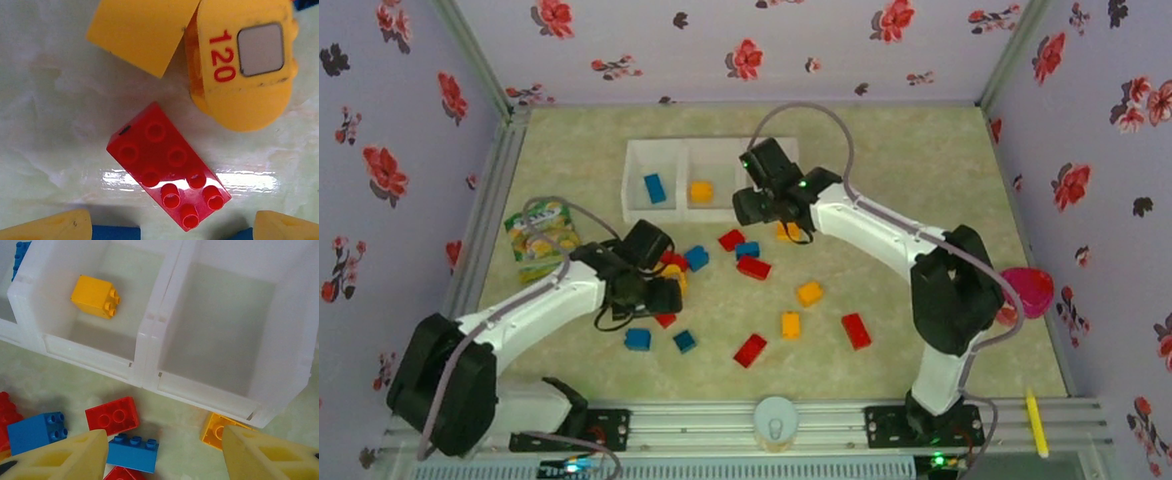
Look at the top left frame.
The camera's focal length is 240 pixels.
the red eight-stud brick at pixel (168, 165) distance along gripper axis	25 millimeters
